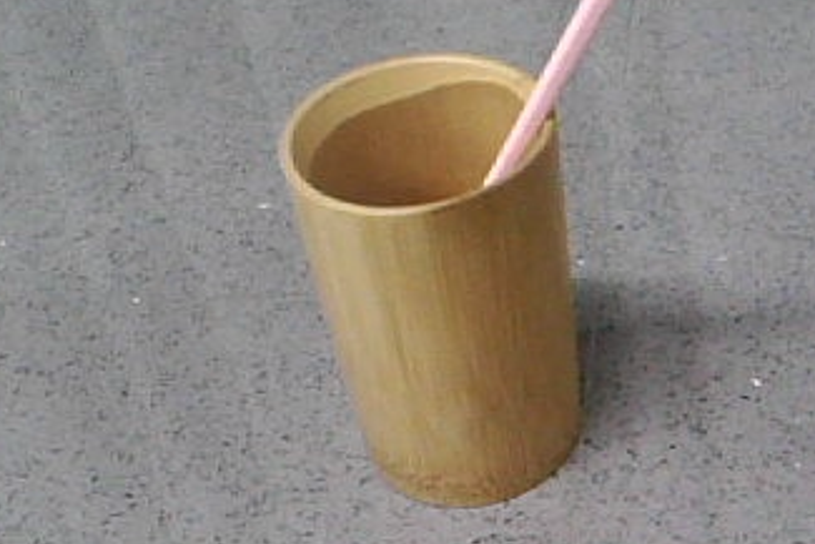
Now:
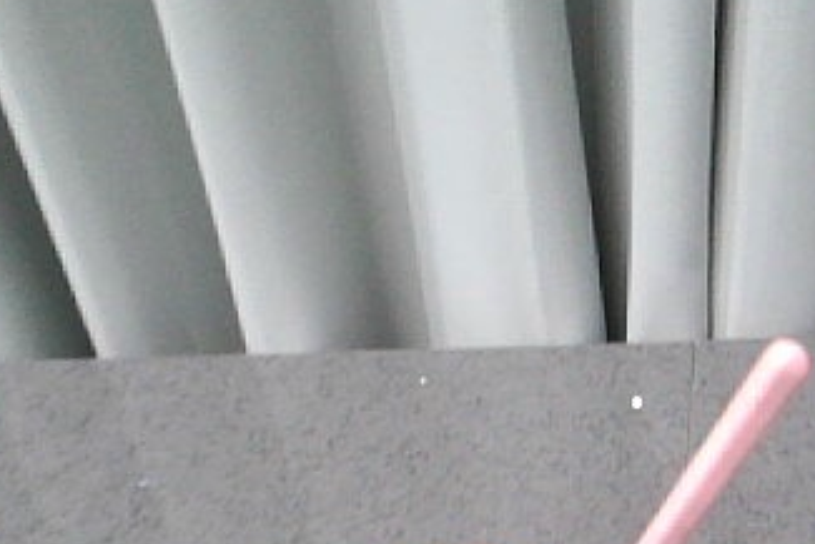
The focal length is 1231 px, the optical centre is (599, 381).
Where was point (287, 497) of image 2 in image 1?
[273, 100]
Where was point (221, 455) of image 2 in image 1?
[211, 66]
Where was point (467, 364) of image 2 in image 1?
[429, 1]
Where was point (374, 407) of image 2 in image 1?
[347, 33]
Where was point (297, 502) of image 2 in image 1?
[282, 103]
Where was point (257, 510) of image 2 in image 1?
[247, 108]
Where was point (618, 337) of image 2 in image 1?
out of view
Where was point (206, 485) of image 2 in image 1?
[200, 89]
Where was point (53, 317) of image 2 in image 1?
out of view
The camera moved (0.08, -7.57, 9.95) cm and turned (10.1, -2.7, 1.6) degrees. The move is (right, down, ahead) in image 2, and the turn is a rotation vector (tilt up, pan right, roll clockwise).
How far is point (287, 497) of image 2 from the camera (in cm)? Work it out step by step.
Same point in image 1: (273, 100)
Lens distortion: small
Without the rotation = (273, 100) rotated by (-10.1, 2.7, -1.6) degrees = (337, 332)
Parallax in y = 332 - 497 = -165 px
Pixels from centre = 332 - 381 = -49 px
Depth = (focal length * move down - pixels from centre * move ahead) / parallax = (1231 * (-7.57) - (-49) * 9.95) / (-165) = (-9318.67 - (-487.55)) / (-165) = -8831.12 / (-165) = 53.5 cm
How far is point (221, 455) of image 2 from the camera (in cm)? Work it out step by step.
Same point in image 1: (211, 66)
Lens distortion: small
Without the rotation = (211, 66) rotated by (-10.1, 2.7, -1.6) degrees = (278, 302)
Parallax in y = 302 - 455 = -153 px
Pixels from centre = 302 - 381 = -79 px
Depth = (focal length * move down - pixels from centre * move ahead) / parallax = (1231 * (-7.57) - (-79) * 9.95) / (-153) = (-9318.67 - (-786.05)) / (-153) = -8532.62 / (-153) = 55.8 cm
